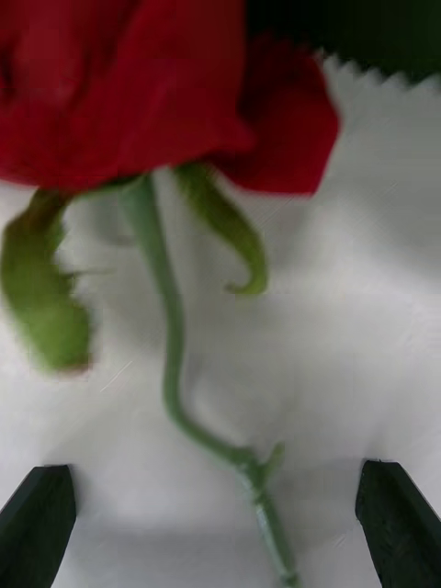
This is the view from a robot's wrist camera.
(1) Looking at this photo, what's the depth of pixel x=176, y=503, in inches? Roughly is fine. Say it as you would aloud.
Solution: Four inches
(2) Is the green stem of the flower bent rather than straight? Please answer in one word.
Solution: Yes
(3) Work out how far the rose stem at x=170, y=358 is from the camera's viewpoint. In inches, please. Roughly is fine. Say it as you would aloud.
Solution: Three inches
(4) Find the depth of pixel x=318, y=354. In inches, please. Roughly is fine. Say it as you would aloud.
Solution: Three inches
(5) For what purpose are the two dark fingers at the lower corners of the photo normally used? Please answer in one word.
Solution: Gripping
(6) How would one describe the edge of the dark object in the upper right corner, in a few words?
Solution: Jagged, with small teeth
